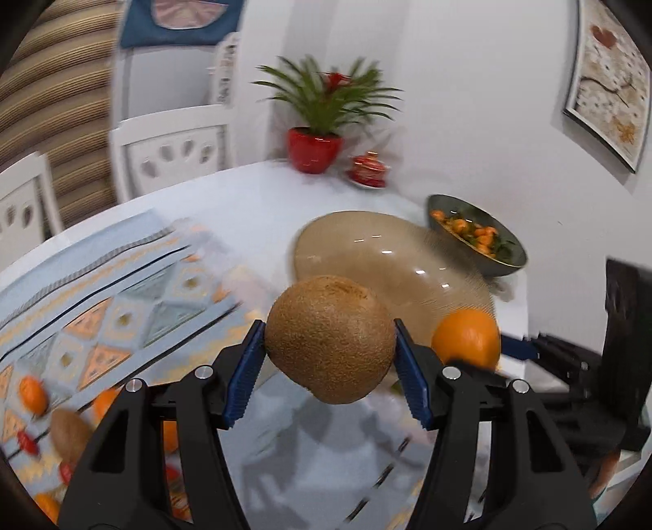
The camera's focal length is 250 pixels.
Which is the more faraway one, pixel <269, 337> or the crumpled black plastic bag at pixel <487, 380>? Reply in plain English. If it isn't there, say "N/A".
N/A

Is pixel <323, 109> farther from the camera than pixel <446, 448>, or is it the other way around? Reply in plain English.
Between pixel <323, 109> and pixel <446, 448>, the greater distance from the camera belongs to pixel <323, 109>.

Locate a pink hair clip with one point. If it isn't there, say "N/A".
N/A

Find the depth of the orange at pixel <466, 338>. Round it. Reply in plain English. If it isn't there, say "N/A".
Relative to the camera, the orange at pixel <466, 338> sits at a depth of 14 cm.

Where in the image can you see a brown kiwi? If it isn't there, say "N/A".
<331, 337>

